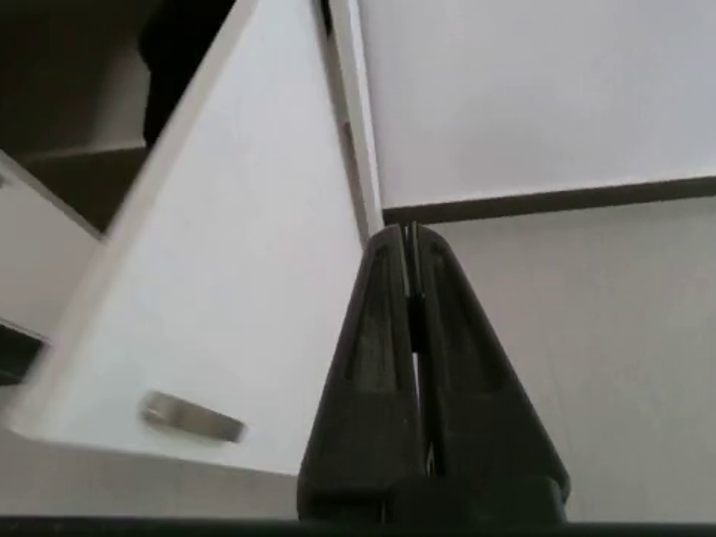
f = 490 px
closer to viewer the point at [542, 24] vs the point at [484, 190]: The point at [542, 24].
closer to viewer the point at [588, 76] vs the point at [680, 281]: The point at [588, 76].
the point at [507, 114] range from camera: 0.89 m.
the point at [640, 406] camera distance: 0.86 m.
